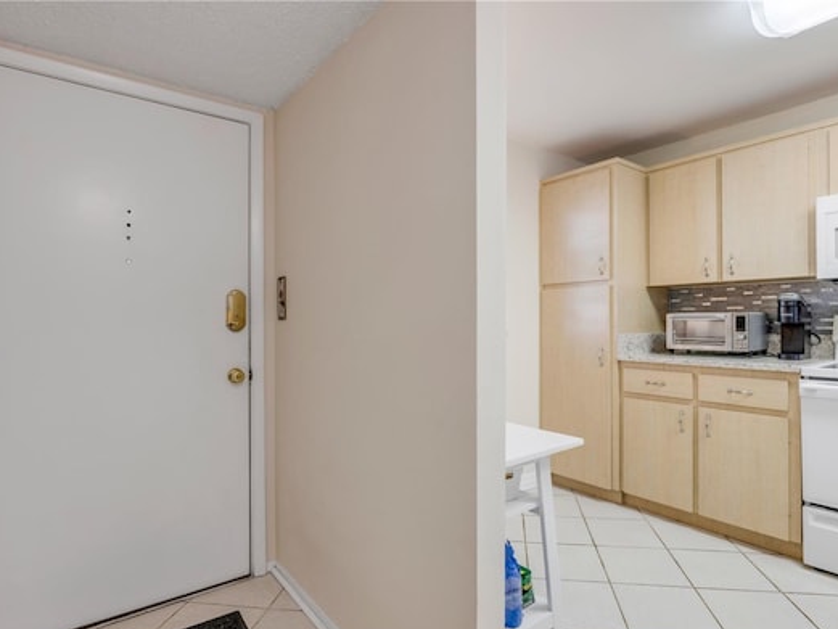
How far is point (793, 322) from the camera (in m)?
2.70
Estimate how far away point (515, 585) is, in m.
1.61
